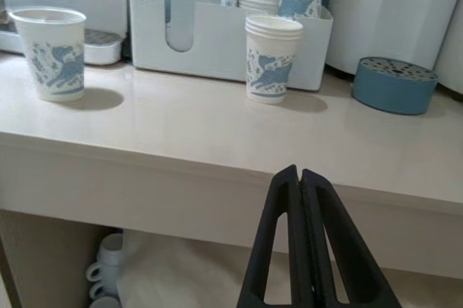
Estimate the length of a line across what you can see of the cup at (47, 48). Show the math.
Physical span ≈ 10.8 cm
Edges: (47, 7), (47, 100)
Span in the image = 100 − 7 = 93 px
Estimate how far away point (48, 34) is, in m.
0.421
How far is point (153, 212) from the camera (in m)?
0.439
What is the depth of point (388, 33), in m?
0.631
